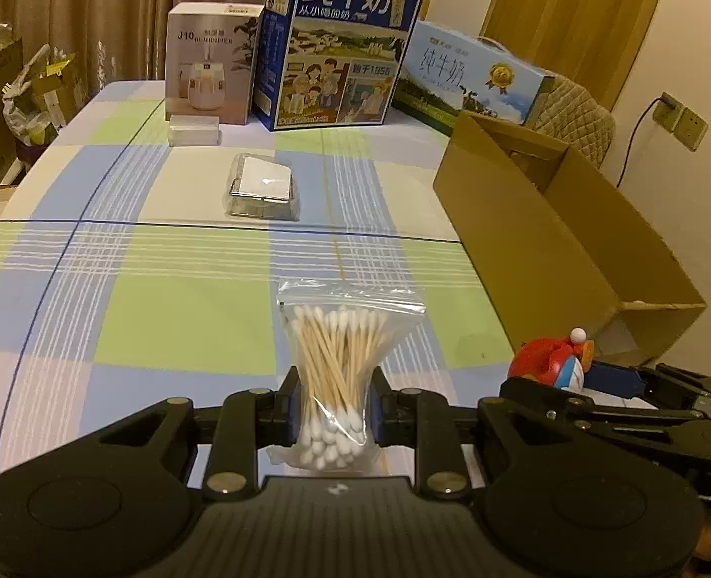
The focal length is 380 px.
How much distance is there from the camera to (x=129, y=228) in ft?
1.086

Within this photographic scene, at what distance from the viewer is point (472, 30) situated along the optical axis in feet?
2.186

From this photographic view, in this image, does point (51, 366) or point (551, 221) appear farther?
point (551, 221)

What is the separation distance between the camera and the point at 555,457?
0.206ft

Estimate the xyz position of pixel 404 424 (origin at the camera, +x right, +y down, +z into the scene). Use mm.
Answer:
(13, 37, 97)

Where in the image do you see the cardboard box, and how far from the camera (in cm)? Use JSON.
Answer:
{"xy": [549, 246], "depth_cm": 29.3}

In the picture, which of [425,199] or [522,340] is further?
[425,199]

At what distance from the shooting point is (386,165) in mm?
528

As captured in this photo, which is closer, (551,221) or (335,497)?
(335,497)

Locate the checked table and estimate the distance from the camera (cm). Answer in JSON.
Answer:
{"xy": [186, 317], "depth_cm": 28.3}

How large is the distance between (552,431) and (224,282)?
29.3 cm

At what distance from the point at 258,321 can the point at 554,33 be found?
0.887 metres

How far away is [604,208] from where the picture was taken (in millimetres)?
432

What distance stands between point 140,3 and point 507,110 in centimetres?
140.8

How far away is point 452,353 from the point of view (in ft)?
1.067

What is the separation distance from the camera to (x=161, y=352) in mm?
255

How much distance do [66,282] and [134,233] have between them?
0.088 m

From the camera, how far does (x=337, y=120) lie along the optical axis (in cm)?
57.1

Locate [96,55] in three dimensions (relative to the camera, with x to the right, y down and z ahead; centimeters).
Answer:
(-104.6, -95.7, 103.9)

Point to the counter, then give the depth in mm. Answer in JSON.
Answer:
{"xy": [171, 292], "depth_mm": 295}
